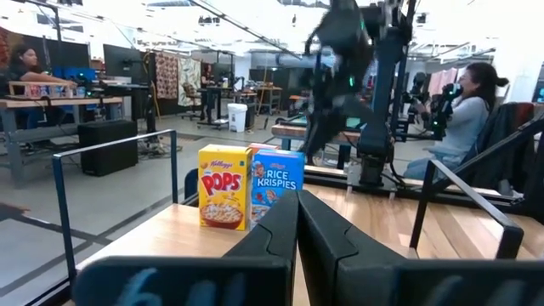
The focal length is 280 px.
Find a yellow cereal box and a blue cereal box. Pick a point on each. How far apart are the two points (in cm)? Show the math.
Yellow cereal box: at (223, 160), depth ≈ 39.1 cm
Blue cereal box: at (278, 164), depth ≈ 38.2 cm
Difference across the image ≈ 7.7 cm
Depth difference = 39.1 - 38.2 = 0.9 cm
Straight-line distance = sqrt(difference across the image^2 + depth difference^2) = sqrt(7.7^2 + 0.9^2) = 7.8 cm
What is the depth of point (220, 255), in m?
0.354
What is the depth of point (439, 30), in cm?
402.7
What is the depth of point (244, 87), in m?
4.884
